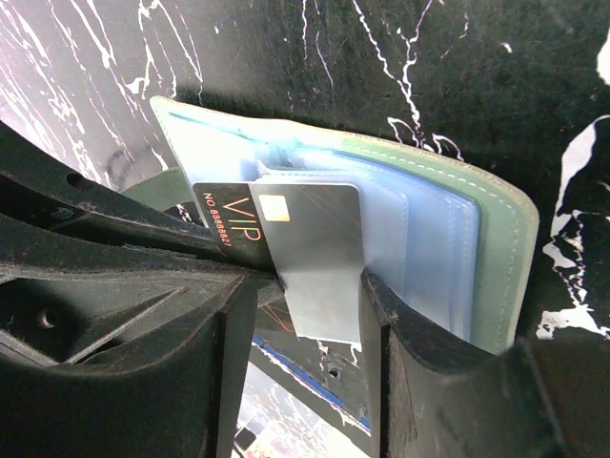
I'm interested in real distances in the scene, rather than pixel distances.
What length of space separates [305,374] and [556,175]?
24.1 cm

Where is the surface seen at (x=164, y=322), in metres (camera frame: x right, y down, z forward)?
(-0.052, 0.035, 0.156)

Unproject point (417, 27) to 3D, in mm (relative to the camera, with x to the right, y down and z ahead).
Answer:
(24, -43, 87)

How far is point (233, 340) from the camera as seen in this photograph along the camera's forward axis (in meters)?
0.109

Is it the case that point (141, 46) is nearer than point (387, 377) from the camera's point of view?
No

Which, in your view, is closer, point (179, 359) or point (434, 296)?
point (179, 359)

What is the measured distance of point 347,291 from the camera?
0.517 ft

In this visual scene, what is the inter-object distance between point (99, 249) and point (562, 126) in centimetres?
13.4

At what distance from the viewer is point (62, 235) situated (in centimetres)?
13.4

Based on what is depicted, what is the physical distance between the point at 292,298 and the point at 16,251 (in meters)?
0.093

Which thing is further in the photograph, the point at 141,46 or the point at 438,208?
the point at 141,46

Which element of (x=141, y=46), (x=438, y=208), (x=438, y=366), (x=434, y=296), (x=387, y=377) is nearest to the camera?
(x=438, y=366)

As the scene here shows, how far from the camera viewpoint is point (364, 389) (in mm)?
234

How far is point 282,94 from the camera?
0.130 meters

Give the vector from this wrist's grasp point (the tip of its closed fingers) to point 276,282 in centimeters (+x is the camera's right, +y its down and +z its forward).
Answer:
(-1.1, 0.1, 0.9)

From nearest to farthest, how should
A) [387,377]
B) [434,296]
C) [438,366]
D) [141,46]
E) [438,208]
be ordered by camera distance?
1. [438,366]
2. [387,377]
3. [438,208]
4. [434,296]
5. [141,46]

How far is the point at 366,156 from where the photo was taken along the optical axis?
11.7 centimetres

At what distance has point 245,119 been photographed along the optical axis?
0.462 ft

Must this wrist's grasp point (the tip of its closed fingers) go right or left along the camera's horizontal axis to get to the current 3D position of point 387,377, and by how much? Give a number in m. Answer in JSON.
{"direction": "right", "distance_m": 0.017}

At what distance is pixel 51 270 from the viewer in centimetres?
12.5

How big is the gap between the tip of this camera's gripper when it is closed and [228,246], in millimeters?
32

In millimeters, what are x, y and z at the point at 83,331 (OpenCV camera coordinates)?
(-79, 37, 151)

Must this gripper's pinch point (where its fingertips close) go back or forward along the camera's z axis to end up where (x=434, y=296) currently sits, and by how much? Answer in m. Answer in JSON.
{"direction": "back", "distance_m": 0.019}

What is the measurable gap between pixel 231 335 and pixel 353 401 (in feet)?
0.579

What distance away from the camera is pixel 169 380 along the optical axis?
6.6 cm

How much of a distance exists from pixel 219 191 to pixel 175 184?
7.7cm

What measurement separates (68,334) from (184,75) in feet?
0.341
